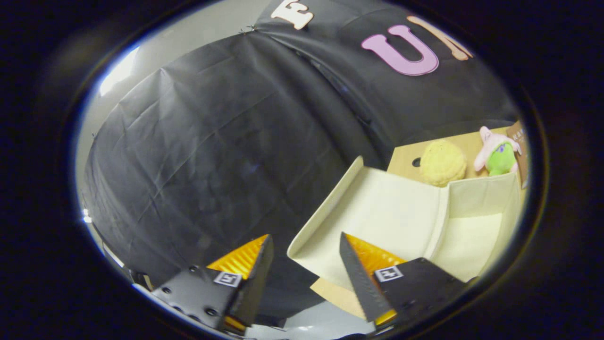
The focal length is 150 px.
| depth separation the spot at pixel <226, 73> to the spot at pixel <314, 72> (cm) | 15.3 |
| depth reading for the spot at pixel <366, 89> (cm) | 63.9 |
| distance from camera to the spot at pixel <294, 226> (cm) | 59.4 |
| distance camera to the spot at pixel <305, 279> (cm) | 59.1 |
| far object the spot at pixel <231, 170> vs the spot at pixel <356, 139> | spot at pixel <356, 139> |
